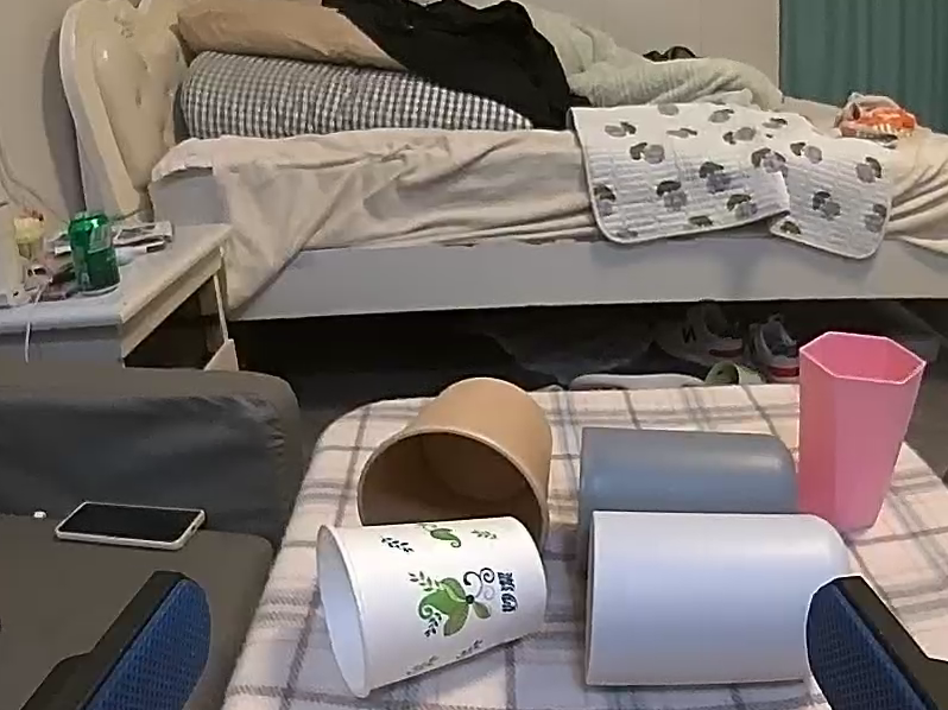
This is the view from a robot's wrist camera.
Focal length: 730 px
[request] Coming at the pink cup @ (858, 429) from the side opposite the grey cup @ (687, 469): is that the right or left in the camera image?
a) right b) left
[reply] a
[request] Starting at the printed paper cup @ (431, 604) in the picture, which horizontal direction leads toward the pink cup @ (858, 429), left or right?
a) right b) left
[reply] a
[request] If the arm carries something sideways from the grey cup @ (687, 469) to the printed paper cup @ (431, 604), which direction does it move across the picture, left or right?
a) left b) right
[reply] a
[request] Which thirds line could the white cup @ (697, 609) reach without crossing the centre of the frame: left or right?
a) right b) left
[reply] a
